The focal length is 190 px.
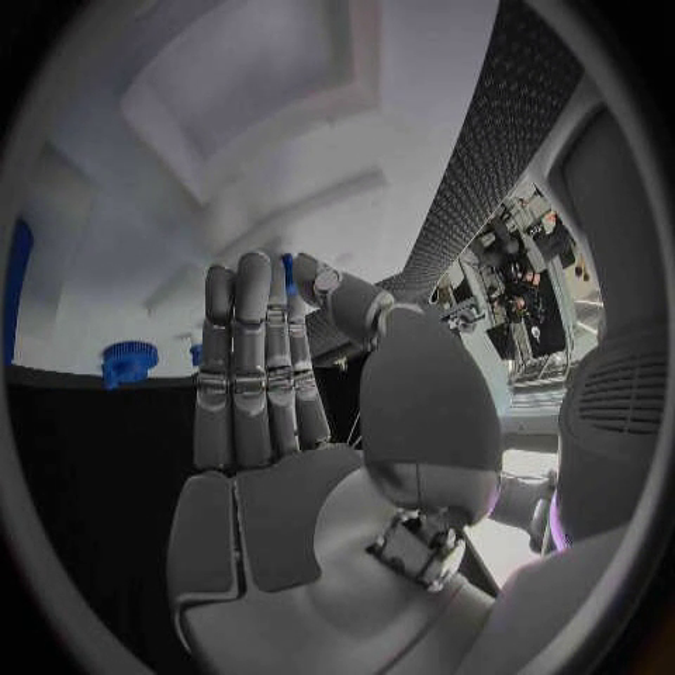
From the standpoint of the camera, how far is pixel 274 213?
0.305 feet

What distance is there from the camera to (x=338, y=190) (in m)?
0.09

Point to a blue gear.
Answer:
(127, 363)

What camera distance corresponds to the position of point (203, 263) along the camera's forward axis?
0.326 feet

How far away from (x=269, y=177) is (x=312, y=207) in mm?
29

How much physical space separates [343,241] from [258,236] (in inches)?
2.51

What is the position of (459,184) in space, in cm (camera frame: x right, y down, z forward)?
(10.8, -10.2, 11.9)

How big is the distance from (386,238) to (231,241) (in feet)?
0.42

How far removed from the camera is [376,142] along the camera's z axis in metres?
0.07

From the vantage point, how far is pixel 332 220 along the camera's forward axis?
0.11m

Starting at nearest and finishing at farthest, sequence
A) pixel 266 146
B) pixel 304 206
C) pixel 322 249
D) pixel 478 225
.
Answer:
pixel 266 146 < pixel 304 206 < pixel 322 249 < pixel 478 225

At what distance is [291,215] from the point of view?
3.79 inches

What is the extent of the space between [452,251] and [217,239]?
30.7 centimetres

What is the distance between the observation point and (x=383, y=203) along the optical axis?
11.5 cm

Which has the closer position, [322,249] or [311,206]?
[311,206]

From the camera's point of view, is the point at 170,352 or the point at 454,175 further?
the point at 170,352

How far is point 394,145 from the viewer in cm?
7.8

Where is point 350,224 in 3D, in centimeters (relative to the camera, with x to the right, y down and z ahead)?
(1.3, -6.1, 12.1)
